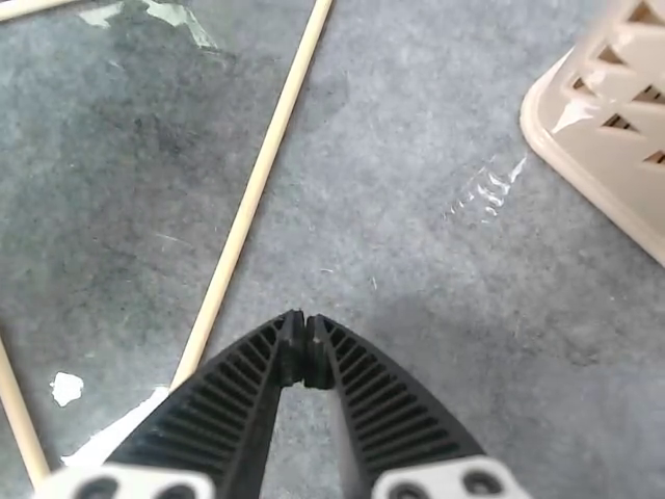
(1) Is the loose chopstick at <255, 199> more distant from the camera than 30cm? Reply YES or NO.
Solution: NO
(2) The basket at <613, 136> or the point at <629, 57>, which one's closer?
Solution: the point at <629, 57>
(3) Can you see whether the point at <212, 473> or the point at <537, 187> is farther from the camera?
Solution: the point at <537, 187>
